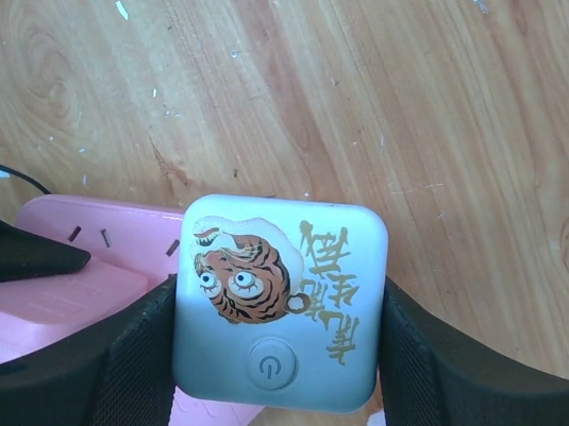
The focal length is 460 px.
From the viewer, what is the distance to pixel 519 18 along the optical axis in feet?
0.597

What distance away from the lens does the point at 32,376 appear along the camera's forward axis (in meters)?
0.070

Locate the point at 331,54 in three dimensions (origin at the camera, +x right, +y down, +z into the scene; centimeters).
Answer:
(2.0, -6.7, 19.6)

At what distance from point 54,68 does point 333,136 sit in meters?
0.132

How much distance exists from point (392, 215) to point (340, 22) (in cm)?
8.5

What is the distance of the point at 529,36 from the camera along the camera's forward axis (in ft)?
0.599

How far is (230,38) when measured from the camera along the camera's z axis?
0.660 ft

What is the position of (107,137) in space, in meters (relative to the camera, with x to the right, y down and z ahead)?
(-0.082, -0.035, 0.216)

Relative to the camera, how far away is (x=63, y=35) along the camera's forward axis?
212 mm

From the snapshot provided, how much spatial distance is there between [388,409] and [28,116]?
0.673ft

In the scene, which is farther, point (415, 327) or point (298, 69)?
point (298, 69)

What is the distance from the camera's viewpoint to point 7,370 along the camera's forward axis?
0.250 ft

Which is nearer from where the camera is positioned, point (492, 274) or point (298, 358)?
point (298, 358)

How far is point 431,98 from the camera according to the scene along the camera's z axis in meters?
0.192

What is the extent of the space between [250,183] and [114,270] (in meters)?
0.069

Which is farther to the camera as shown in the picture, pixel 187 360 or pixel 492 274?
pixel 492 274

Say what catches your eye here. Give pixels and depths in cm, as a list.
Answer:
- white cube plug (278, 292): 12.1 cm

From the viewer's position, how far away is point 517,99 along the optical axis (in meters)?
0.187
